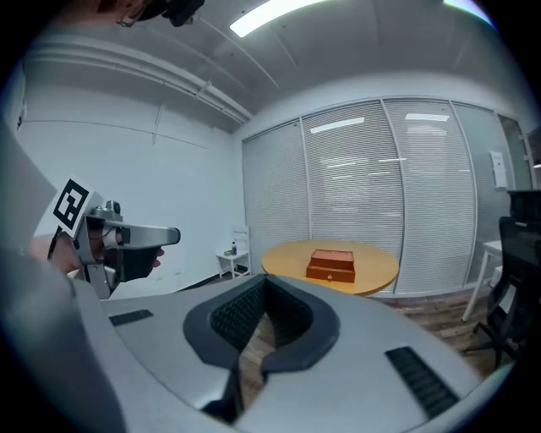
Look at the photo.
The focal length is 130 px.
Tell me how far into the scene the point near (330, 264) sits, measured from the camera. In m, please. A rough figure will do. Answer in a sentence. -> Along the camera's viewing axis, the point near (330, 264) is 0.7 m out.
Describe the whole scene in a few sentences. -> A wide-angle view over a gripper's jaws shows a room with white walls, wood-look flooring and glass panels covered by blinds. A reddish-brown box sits on a round wooden table, with a small white table or chair behind it and a dark office chair on the right. On the left, a hand is holding another gripper-like device with a black-and-white square marker on it.
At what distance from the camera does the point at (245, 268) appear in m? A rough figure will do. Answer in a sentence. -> From where the picture was taken, the point at (245, 268) is about 2.2 m away.
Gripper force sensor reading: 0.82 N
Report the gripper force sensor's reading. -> The gripper force sensor reads 0.82 N.
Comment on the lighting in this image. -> The room is lit by bright overhead strip lights, and their reflections show in the glass panels.
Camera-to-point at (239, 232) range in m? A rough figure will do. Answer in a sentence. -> The estimated depth of the point at (239, 232) from the camera is 2.2 m.
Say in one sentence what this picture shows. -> It shows a fisheye view from a gripper facing a round wooden table with a reddish-brown box on it, in a room with blinds along the far wall.
